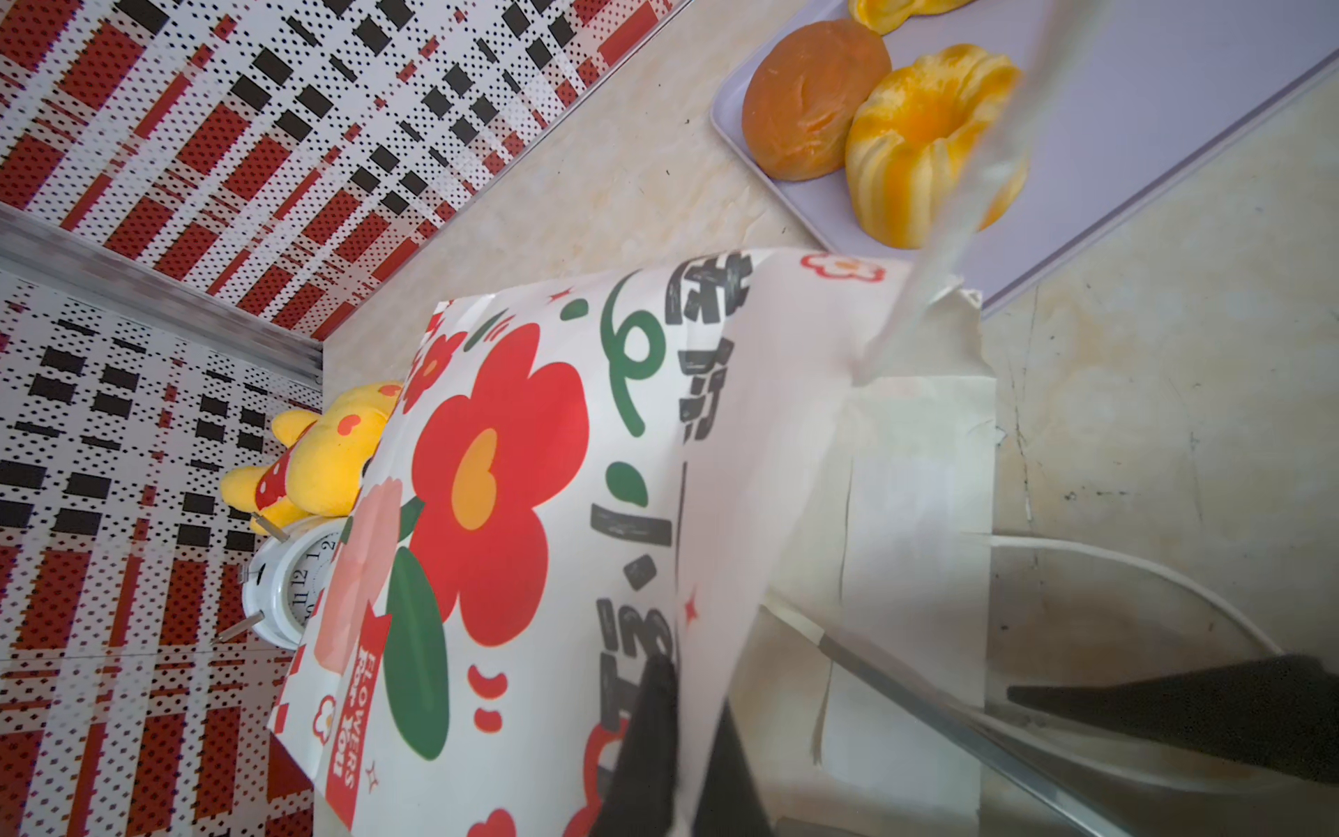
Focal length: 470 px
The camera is 251 mm above the work surface.
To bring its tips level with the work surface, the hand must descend 156 mm.
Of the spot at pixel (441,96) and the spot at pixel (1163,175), the spot at pixel (441,96) is higher.
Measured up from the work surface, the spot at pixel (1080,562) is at 0 mm.
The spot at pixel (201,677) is 47 mm above the work surface.
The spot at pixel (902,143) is 45 mm above the work surface.
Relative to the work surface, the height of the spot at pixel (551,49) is 25 mm.
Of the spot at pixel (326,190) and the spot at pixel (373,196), the spot at pixel (326,190) is higher.
